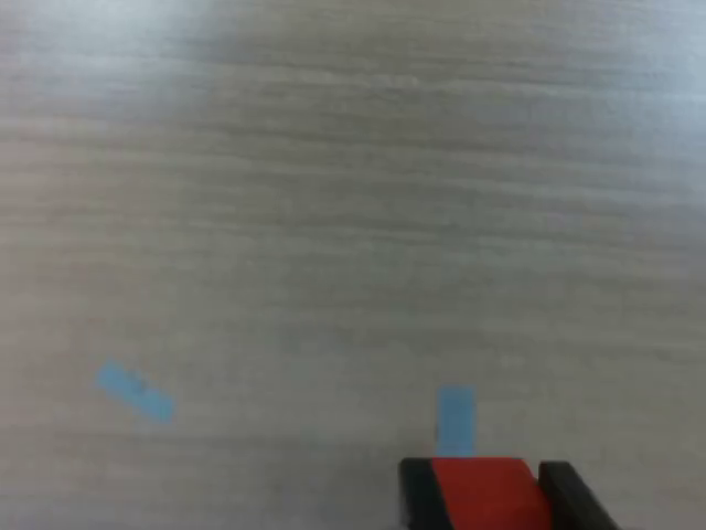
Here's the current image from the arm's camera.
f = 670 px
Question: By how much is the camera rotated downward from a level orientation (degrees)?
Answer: 78

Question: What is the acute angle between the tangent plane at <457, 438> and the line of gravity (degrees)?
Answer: 89

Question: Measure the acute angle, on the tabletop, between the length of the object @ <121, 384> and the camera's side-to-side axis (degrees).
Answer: 34

